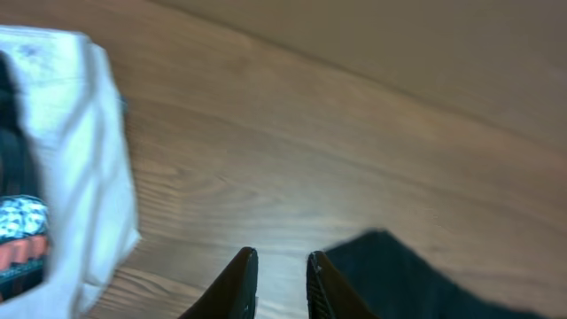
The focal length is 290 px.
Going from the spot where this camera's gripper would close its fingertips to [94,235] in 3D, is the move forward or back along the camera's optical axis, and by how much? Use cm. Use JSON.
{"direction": "forward", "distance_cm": 18.1}

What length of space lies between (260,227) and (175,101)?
0.679ft

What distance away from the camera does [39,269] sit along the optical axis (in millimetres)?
224

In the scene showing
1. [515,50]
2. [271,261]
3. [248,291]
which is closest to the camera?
[248,291]

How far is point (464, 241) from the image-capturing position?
1.356 ft

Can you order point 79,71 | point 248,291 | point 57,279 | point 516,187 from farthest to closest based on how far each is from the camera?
1. point 516,187
2. point 79,71
3. point 57,279
4. point 248,291

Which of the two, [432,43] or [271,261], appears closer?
[271,261]

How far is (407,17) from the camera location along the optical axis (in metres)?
0.381

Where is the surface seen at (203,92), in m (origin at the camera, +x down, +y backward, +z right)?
(-0.097, -0.411, -0.116)

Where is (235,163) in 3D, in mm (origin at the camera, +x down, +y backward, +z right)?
(4, -380, -65)

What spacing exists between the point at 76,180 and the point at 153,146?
0.106 metres

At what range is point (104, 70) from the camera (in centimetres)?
31.4

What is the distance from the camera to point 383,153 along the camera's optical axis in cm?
44.1

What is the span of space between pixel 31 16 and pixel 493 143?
75.1cm

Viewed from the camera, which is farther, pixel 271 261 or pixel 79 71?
pixel 271 261

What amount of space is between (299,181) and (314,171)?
2.9cm

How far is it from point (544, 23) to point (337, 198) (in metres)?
0.331

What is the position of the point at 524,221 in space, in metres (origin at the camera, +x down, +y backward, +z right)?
(0.097, -0.453, 0.383)

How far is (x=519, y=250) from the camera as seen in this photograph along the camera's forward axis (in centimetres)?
42.9

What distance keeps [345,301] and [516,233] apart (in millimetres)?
519

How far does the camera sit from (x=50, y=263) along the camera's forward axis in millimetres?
246

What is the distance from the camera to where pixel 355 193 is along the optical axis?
0.403 metres

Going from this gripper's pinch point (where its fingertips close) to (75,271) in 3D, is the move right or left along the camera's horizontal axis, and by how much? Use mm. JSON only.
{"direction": "left", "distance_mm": 186}

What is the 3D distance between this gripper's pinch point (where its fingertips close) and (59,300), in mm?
259

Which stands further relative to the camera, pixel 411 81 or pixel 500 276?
pixel 411 81

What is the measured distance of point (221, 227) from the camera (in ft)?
1.128

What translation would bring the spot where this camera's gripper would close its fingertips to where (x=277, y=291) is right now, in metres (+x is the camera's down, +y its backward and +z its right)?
(0.117, -0.235, -0.007)
